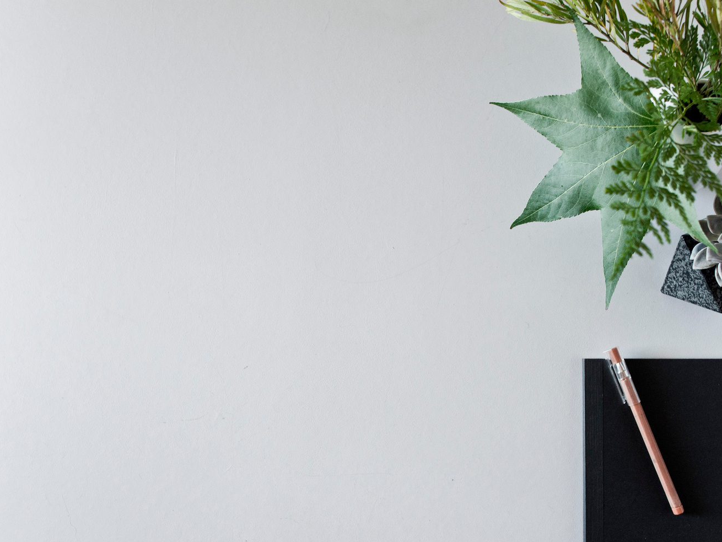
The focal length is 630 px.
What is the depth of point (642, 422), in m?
0.663
